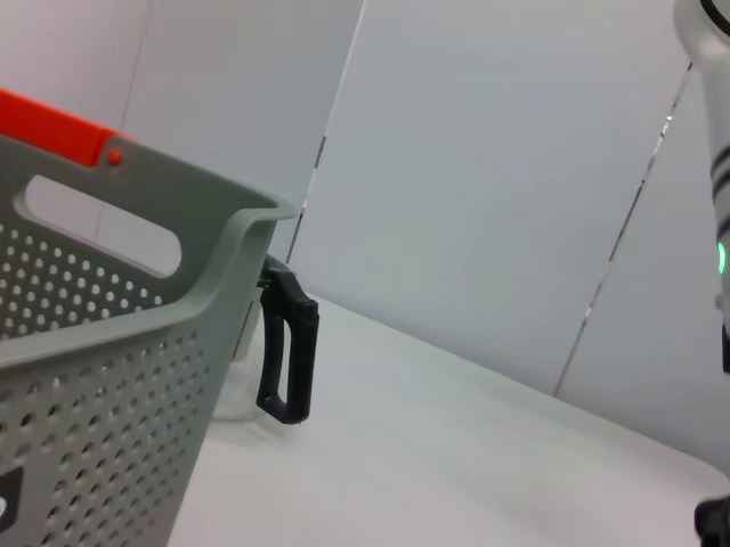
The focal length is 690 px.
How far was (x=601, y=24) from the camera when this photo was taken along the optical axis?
0.771 meters

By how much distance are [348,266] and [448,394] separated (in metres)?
0.255

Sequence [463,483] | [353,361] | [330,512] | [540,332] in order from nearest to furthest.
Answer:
1. [330,512]
2. [463,483]
3. [353,361]
4. [540,332]

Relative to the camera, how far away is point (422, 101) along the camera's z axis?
841 mm

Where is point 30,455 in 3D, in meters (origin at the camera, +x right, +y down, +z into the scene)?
(-0.096, 0.052, 0.205)

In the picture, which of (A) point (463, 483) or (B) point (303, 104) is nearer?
(A) point (463, 483)

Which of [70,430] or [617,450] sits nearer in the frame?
[70,430]

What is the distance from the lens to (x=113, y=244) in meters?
0.594

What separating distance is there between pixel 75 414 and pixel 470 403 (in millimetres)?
534

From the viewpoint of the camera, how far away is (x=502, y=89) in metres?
0.812

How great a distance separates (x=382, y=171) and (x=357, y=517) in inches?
20.24

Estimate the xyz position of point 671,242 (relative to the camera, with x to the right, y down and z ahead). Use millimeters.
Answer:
(349, -40, 780)

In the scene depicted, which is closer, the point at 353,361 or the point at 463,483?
the point at 463,483

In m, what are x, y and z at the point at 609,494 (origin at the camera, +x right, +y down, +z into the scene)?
(0.216, 0.186, 0.602)

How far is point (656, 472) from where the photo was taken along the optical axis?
0.690m

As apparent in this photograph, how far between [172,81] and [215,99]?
0.199ft

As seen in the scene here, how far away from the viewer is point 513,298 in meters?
0.840

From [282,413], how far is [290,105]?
45.0cm

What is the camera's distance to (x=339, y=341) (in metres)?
0.762

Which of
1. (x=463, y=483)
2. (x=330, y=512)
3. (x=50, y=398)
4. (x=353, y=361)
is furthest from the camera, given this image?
(x=353, y=361)

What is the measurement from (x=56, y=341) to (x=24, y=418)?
26 mm

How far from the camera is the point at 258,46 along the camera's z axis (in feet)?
2.454

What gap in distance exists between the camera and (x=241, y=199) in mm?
338
